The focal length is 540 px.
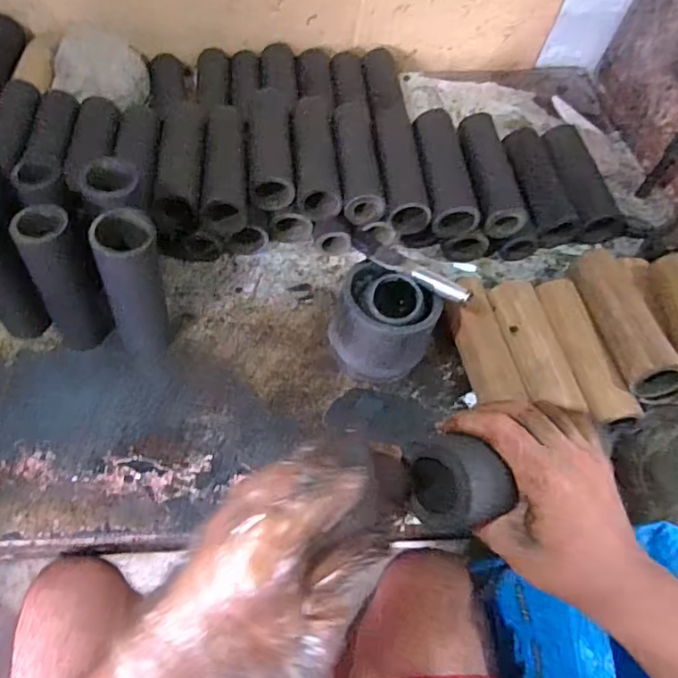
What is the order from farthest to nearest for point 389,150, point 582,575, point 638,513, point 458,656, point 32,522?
point 389,150, point 638,513, point 458,656, point 32,522, point 582,575

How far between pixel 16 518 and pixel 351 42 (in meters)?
0.829

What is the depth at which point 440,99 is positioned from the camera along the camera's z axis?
3.008 feet

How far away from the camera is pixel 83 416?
54.4 centimetres

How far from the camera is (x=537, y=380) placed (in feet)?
1.995

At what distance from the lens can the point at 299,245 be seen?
723 mm

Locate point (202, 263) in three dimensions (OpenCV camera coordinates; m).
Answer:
(-0.177, -0.096, 0.676)

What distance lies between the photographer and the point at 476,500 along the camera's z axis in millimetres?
322

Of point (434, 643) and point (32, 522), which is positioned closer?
point (32, 522)

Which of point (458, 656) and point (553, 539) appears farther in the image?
point (458, 656)

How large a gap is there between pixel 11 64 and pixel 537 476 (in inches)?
33.31

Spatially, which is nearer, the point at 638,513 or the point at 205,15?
the point at 638,513

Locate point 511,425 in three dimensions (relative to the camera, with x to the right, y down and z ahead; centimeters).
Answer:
(9.8, 5.1, 33.9)

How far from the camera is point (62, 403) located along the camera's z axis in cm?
54.7

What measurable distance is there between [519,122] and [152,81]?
0.583 metres

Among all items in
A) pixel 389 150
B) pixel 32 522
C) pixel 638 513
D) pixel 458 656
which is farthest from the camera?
pixel 389 150

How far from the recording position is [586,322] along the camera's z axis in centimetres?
65.2

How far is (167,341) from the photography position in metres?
0.604

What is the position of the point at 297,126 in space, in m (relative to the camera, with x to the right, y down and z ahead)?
(-0.060, -0.284, 0.725)

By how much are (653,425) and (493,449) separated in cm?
39.6

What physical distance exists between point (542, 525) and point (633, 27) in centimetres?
87.0

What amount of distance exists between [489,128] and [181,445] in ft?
1.871

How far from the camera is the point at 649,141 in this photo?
2.863ft
